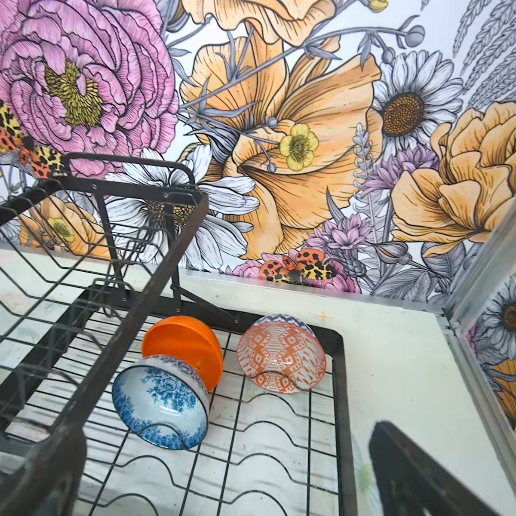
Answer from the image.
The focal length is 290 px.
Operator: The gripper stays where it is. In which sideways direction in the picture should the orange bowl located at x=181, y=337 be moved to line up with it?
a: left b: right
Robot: b
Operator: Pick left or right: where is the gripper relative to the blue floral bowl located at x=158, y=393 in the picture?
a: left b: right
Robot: b
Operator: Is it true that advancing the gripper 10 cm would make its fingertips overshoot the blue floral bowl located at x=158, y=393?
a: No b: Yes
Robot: a
